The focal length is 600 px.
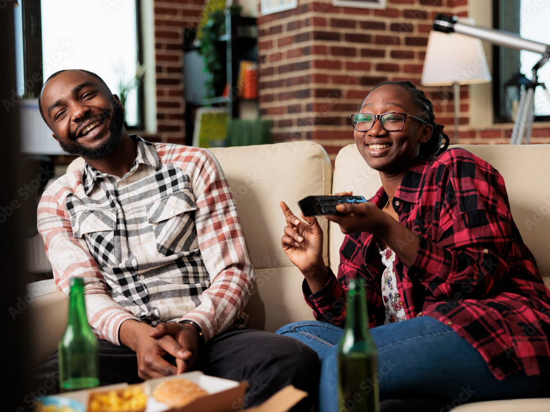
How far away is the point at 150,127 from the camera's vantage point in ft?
14.7

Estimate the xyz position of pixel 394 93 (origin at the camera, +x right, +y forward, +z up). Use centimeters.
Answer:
(28, 138, 26)

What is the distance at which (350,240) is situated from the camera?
150cm

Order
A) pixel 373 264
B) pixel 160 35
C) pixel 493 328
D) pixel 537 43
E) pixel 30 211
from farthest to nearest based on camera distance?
1. pixel 160 35
2. pixel 537 43
3. pixel 373 264
4. pixel 493 328
5. pixel 30 211

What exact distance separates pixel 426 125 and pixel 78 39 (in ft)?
11.1

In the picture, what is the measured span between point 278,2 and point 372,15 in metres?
0.54

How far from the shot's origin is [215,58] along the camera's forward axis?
391cm

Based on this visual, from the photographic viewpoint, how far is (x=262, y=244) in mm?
1777

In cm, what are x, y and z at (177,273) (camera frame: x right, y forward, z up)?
(-25, 153, -17)

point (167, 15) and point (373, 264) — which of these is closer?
point (373, 264)

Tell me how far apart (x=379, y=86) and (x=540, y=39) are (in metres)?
2.49

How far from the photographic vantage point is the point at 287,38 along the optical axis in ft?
11.2

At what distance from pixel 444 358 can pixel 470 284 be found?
0.15 m

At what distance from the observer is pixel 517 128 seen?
2671mm

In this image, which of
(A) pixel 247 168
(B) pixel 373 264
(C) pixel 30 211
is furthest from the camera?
(A) pixel 247 168

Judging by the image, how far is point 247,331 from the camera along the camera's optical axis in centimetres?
145

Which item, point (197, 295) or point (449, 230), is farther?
point (197, 295)

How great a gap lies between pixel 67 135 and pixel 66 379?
85 cm

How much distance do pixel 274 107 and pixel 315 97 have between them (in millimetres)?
360

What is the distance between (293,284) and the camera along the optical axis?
1.76 m

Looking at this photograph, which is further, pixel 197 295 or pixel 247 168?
pixel 247 168

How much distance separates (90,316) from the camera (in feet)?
4.69

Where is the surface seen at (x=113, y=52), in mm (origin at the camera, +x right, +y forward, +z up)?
(-1163, 4353, 1110)
